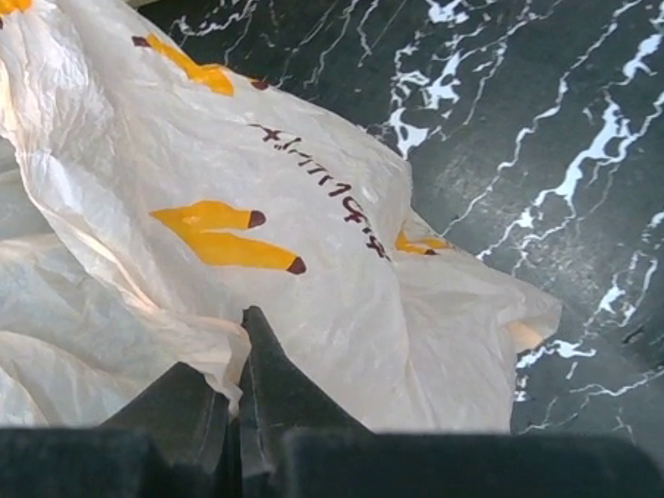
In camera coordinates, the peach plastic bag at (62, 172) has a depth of 10.6 cm.
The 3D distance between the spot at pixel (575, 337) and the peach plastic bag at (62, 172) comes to 35.8 cm.
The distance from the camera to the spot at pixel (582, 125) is 40.7 cm.
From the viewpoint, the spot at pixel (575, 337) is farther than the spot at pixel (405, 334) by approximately 23.3 cm.
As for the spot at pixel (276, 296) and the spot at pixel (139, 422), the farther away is the spot at pixel (276, 296).
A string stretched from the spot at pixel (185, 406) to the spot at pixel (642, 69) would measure 39.7 cm.
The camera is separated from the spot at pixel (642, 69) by 40.2 cm.
